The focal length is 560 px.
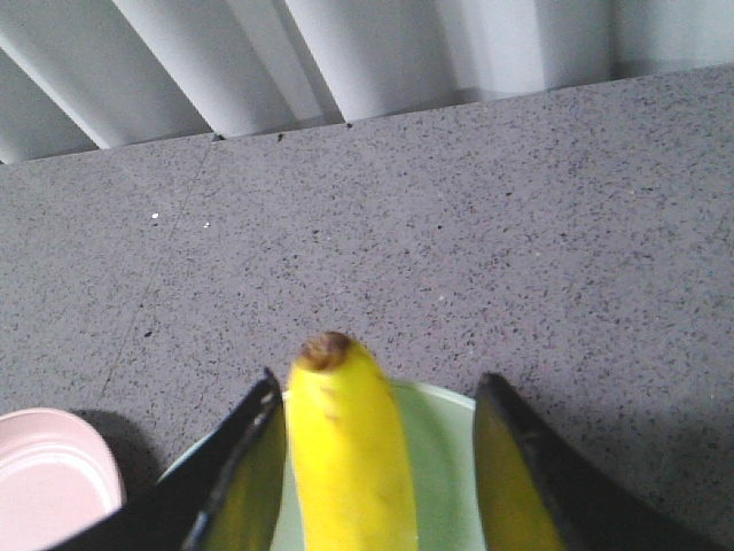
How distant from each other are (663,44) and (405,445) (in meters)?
0.376

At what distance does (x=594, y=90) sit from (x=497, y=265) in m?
0.153

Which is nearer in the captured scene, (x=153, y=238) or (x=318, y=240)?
(x=318, y=240)

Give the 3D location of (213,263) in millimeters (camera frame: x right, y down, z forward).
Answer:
(-118, 0, 419)

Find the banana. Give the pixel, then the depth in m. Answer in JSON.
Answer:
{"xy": [350, 459], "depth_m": 0.119}

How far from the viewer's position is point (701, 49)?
0.380 meters

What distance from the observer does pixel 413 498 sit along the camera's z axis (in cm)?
13.6

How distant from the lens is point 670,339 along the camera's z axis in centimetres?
27.6

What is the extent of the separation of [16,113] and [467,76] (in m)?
0.462

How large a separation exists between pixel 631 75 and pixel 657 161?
0.373 feet

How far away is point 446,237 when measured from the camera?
0.358 m

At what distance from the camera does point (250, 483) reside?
87mm

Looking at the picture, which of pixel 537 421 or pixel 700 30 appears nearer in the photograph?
pixel 537 421

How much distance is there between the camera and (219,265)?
416 mm

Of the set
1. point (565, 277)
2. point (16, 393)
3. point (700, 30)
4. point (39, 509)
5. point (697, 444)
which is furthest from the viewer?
point (16, 393)

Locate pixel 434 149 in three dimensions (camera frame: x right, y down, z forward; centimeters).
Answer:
(4.5, -8.3, 40.9)

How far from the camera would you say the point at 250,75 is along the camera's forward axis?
0.480 m

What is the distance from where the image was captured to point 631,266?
30.4 cm

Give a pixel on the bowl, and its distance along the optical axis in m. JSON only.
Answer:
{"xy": [442, 459], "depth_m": 0.206}
